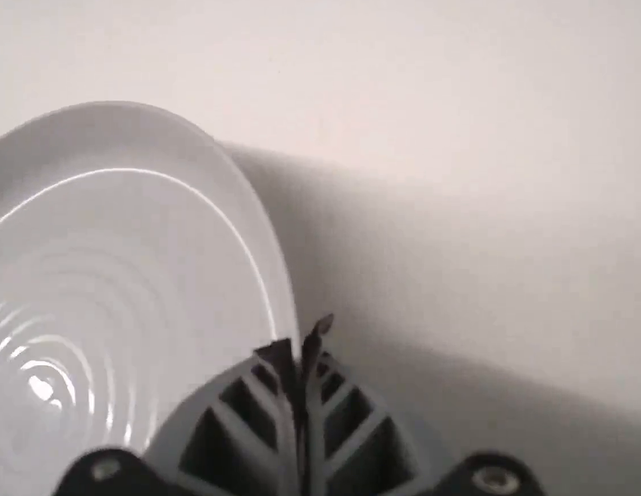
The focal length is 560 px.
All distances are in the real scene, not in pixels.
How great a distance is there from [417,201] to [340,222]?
0.079ft

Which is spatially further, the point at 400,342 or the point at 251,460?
the point at 400,342

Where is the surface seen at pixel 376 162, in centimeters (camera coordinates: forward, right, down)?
(18.0, 1.9, -2.8)

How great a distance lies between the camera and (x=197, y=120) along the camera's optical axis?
0.213 metres

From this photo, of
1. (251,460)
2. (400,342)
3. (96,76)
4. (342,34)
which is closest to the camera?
(251,460)

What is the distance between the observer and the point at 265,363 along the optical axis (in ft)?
0.366

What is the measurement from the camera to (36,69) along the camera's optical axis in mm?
263

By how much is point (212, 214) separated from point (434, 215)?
66 mm

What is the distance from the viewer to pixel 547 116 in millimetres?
171

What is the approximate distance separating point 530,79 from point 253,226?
4.20 inches

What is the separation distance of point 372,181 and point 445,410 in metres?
0.074

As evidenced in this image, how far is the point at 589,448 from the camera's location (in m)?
0.125

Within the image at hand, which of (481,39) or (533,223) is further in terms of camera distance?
(481,39)

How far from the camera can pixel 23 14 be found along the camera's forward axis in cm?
29.7

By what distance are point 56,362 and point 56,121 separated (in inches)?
3.08

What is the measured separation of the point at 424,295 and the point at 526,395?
1.44 inches

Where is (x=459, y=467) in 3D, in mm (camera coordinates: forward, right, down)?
(79, 20, 31)

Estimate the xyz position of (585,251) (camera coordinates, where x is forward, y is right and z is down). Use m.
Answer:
(0.148, 0.071, 0.001)

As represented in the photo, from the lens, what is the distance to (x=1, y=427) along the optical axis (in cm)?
16.3

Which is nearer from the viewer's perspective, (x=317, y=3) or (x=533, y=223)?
(x=533, y=223)

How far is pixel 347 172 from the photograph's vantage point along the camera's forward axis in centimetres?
18.1

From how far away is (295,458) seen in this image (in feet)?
0.293

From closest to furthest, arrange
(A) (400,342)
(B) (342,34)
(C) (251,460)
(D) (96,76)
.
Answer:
(C) (251,460) → (A) (400,342) → (B) (342,34) → (D) (96,76)
